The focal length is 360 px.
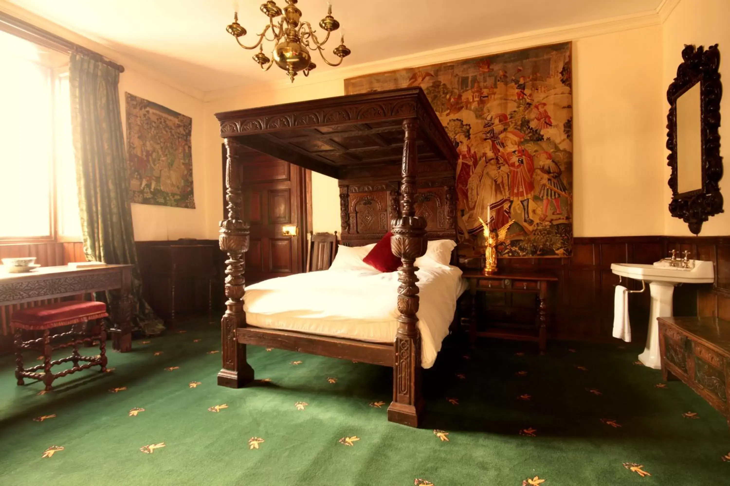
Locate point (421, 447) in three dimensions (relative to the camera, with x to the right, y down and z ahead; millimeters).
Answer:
(328, 1197, 2082)

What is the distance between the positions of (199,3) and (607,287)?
549 centimetres

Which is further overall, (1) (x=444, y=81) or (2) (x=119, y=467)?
(1) (x=444, y=81)

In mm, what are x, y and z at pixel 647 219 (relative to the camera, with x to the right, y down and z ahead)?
(3187, -265, 4027)

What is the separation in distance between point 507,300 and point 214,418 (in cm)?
349

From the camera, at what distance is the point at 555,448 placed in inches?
81.3

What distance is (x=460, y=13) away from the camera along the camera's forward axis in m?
3.97

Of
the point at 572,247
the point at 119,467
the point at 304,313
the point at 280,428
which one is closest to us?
the point at 119,467

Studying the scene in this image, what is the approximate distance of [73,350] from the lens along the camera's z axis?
130 inches

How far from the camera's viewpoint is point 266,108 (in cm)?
271

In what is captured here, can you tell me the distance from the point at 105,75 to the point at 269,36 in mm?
2140

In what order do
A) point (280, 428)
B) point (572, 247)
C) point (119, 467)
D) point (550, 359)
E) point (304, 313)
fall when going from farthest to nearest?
1. point (572, 247)
2. point (550, 359)
3. point (304, 313)
4. point (280, 428)
5. point (119, 467)

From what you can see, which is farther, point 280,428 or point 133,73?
point 133,73

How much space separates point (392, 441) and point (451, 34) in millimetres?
4502

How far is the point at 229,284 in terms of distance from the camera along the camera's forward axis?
300 centimetres

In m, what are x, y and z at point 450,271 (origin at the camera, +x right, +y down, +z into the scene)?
(0.92, 0.31, 3.84)

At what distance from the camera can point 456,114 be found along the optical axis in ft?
15.5

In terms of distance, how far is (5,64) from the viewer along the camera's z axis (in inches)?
158

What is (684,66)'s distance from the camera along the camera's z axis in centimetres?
345

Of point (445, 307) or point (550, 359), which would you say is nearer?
point (445, 307)

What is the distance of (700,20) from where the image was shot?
3.25m

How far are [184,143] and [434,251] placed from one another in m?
4.40

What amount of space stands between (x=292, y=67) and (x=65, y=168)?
3683 millimetres
